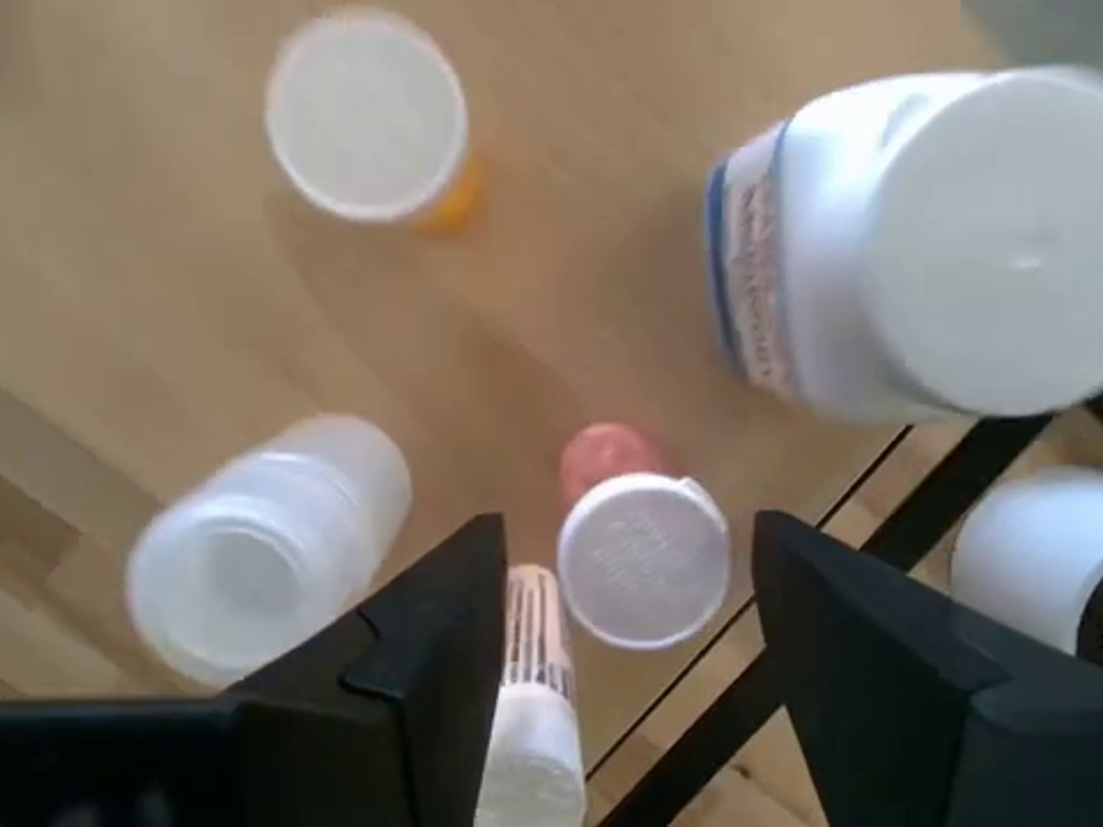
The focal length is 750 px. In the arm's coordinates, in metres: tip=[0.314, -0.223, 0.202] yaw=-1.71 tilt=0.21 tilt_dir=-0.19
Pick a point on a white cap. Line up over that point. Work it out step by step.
White cap: pixel (642, 554)
Going straight down, the gripper lands at: (640, 540)
Error right in the picture: about -0.001 m
Error up in the picture: about 0.000 m
Picture right, in the arm's axes = (cos(yaw), sin(yaw)) = (cos(-1.71), sin(-1.71)) = (-0.139, -0.990)
Picture up, in the arm's axes = (-sin(yaw), cos(yaw)) = (0.990, -0.139)
Move = error right * picture right + error up * picture up = -0.001 * (-0.139, -0.990) + 0.000 * (0.990, -0.139) = (0.000, 0.001) m
New position = tip + move = (0.314, -0.223) + (0.000, 0.001) = (0.314, -0.222) m
Distance to move = sqrt(0.000^2 + 0.001^2) = 0.001 m
Already lined up (within 0.02 m)? 0.001 < 0.02, so yes
